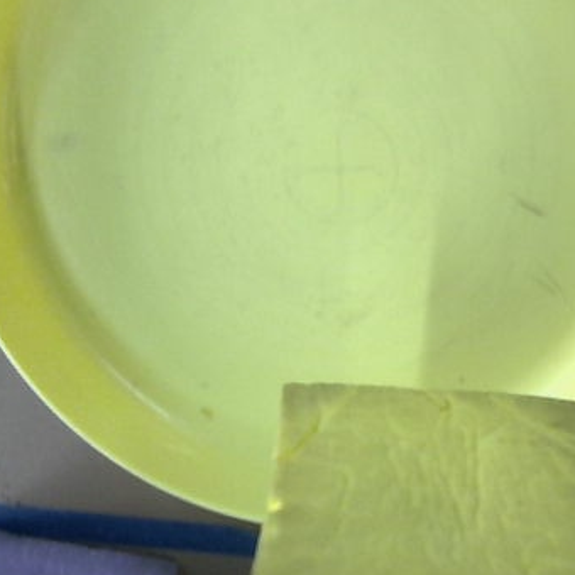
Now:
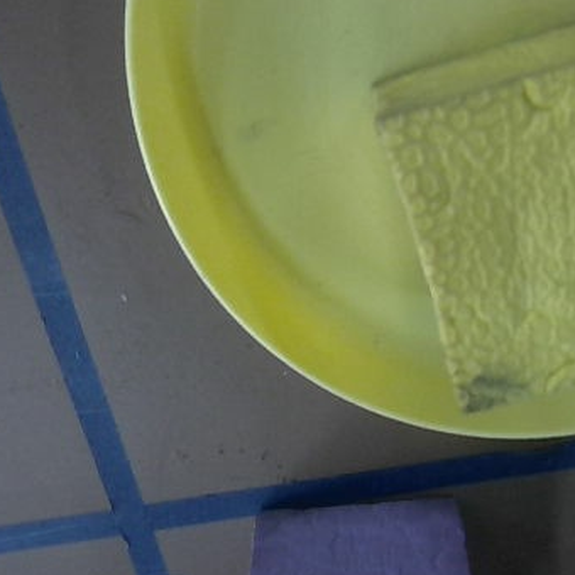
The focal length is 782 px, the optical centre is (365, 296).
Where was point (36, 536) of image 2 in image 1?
out of view
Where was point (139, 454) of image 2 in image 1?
out of view
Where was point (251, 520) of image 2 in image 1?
out of view
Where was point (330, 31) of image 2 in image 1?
[166, 76]
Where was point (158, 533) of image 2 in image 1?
out of view
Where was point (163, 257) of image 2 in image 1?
out of view
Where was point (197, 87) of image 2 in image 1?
[19, 86]
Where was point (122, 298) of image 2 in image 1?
out of view
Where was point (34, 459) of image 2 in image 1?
out of view
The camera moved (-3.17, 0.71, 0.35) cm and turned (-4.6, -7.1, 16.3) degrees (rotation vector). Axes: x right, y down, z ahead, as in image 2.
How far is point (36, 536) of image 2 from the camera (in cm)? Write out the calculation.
In image 1: out of view, so can't triangulate
Estimated depth ≈ 24.2 cm
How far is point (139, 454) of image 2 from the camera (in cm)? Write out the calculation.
In image 1: out of view, so can't triangulate
Estimated depth ≈ 23.1 cm
